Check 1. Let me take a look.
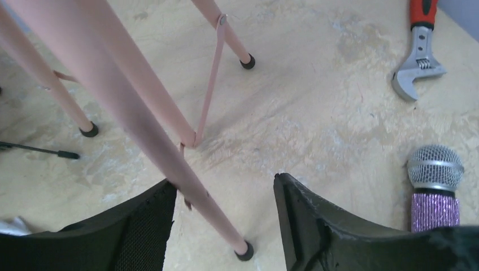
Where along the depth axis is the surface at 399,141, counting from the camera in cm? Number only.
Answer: 31.0
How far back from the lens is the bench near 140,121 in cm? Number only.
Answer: 9.6
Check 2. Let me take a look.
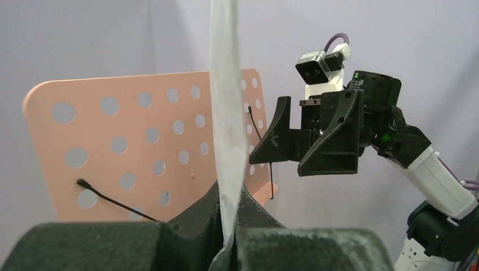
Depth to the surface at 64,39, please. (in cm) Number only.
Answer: 59.6
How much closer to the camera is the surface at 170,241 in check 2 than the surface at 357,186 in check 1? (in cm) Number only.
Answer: 25.5
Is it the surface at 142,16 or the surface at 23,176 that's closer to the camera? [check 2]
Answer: surface at 23,176
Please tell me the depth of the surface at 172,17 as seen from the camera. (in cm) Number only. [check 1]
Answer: 38.2
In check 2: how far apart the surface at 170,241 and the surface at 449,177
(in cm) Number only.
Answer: 52.3
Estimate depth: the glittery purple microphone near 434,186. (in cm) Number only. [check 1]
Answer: 25.4
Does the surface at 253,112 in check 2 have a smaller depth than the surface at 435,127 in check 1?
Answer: no
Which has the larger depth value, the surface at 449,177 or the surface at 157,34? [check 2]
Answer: surface at 157,34
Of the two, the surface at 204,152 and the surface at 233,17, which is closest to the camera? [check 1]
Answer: surface at 204,152
